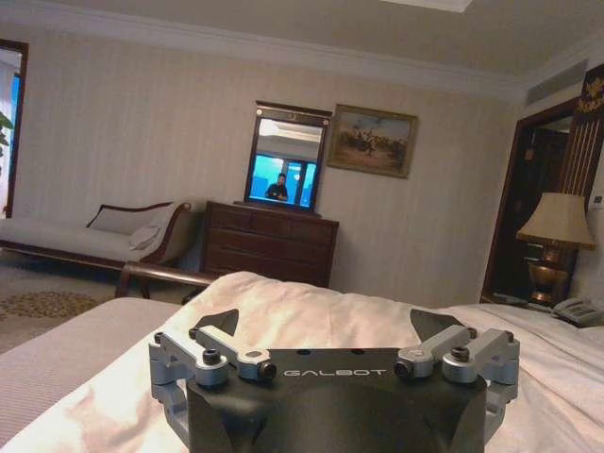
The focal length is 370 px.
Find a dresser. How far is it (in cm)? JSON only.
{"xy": [269, 243], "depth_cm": 317.6}
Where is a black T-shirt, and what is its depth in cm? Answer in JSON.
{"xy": [276, 191], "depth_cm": 358.7}
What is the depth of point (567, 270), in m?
2.504
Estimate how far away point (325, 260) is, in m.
3.181
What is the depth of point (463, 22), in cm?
271.8
